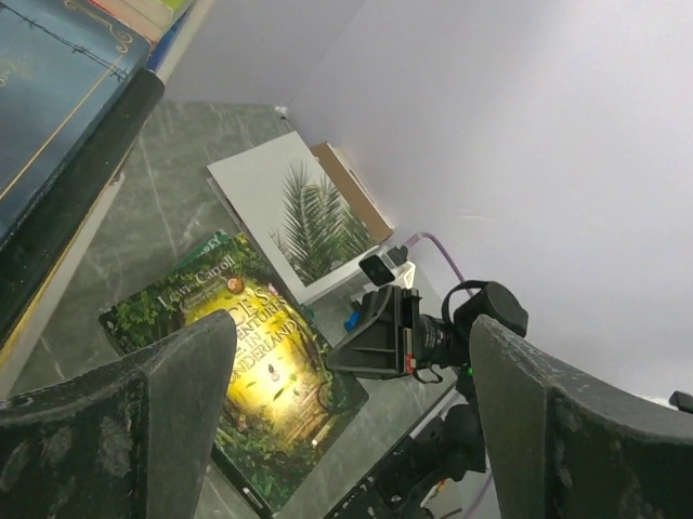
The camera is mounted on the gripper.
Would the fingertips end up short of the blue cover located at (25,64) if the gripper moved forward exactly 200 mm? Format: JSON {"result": false}
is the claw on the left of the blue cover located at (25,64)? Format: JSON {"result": false}
